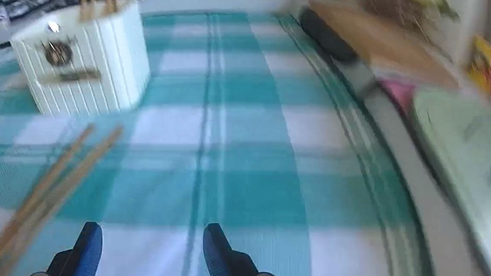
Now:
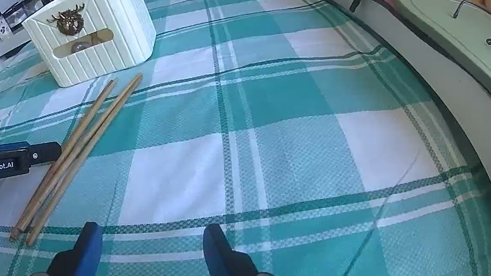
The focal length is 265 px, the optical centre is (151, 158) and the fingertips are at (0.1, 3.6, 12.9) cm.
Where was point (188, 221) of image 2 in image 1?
out of view
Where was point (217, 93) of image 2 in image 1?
[194, 177]
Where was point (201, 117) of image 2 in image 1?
[172, 203]
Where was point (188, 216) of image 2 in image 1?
out of view
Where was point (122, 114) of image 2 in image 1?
[94, 174]
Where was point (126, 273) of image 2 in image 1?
out of view
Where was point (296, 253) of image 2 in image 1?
out of view
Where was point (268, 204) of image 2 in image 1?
out of view
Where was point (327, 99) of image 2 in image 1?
[307, 212]
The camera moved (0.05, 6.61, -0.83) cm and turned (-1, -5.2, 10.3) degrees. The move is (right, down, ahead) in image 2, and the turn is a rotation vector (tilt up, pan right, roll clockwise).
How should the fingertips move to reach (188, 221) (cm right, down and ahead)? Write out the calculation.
In image 1: out of view, so can't triangulate
Depth ≈ 16.8 cm
Right of the camera = (x - centre x) × depth / focal length = (188 - 151) × 16.8 / 265 = 2.3 cm
Down from the camera = (y - centre y) × depth / focal length = (221 - 158) × 16.8 / 265 = 4.0 cm
From the fingertips = (right, down, depth) - fingertips = (2.3, 4.0, 16.8) - (0.1, 3.6, 12.9) = (2.2, 0.4, 3.9) cm
Between the fingers? no
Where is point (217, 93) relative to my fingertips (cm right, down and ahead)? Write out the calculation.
In image 1: (194, 177)
Lens distortion: small
Corrected for the turn = (194, 177) rotated by (1, 5.2, -10.3) degrees = (221, 162)
Parallax in y = 162 - 93 = 69 px
Pixels from centre = 162 - 158 = 4 px
Depth = (focal length × move down - pixels from centre × move ahead) / parallax = (265 × 6.61 - 4 × (-0.83)) / 69 = (1751.65 - (-3.32)) / 69 = 1754.97 / 69 = 25.4 cm
Right of the camera ≈ 6.6 cm
Down from the camera ≈ -6.5 cm
From the fingertips = (right, down, depth) - fingertips = (6.6, -6.5, 25.4) - (0.1, 3.6, 12.9) = (6.5, -10.1, 12.5) cm
Between the fingers? no
